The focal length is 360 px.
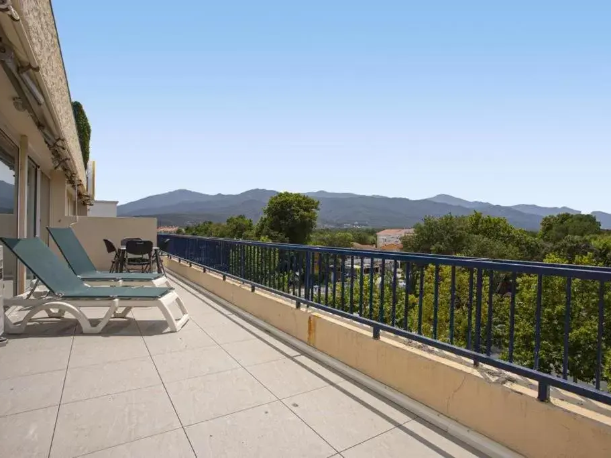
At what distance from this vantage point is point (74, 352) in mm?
3535

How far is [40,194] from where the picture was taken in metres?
8.01

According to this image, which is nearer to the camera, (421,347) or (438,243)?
(421,347)

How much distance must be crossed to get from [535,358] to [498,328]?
31.5 meters

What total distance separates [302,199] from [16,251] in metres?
43.8

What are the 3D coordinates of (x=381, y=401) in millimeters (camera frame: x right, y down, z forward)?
(559, 1263, 2665)

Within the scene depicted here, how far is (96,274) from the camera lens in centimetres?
558

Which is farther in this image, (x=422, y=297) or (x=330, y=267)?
(x=330, y=267)

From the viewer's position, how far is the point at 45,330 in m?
4.23

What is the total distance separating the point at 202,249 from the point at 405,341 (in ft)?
19.1

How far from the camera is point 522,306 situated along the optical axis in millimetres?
26366

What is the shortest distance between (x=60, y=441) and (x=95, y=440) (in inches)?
7.4

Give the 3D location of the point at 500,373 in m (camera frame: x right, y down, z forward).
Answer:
(1.19, 0.88, 2.24)

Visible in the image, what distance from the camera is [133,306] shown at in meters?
4.19

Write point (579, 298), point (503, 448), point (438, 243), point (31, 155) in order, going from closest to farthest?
point (503, 448) < point (31, 155) < point (579, 298) < point (438, 243)

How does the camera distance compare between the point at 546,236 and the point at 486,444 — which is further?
the point at 546,236

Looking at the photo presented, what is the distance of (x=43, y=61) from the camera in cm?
336

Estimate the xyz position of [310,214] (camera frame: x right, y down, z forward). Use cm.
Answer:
(67, -189, 4667)

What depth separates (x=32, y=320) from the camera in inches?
181

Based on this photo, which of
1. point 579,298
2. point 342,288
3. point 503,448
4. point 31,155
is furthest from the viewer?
point 579,298

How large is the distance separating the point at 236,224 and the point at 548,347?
5240 centimetres

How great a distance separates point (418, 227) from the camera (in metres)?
47.1

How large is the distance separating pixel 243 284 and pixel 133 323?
168cm
